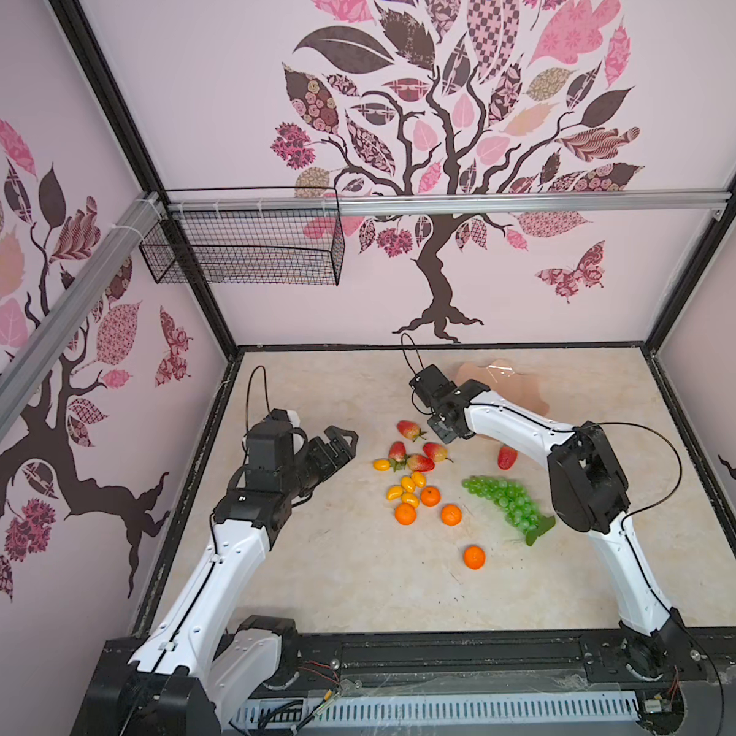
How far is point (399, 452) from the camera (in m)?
0.993
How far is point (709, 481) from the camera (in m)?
1.032
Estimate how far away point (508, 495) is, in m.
0.914
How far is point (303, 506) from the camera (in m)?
0.717
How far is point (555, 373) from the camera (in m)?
1.180
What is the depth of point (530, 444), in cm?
63.1
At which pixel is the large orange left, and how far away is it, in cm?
(405, 513), 90.4 cm
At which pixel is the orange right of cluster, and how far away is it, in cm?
(451, 515), 89.7 cm
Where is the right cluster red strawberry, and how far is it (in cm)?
(438, 453), 98.9 cm
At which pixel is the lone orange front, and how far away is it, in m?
(474, 556), 0.843 m
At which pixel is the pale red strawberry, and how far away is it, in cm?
(419, 462), 97.9 cm
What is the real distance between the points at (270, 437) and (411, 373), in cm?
29.0
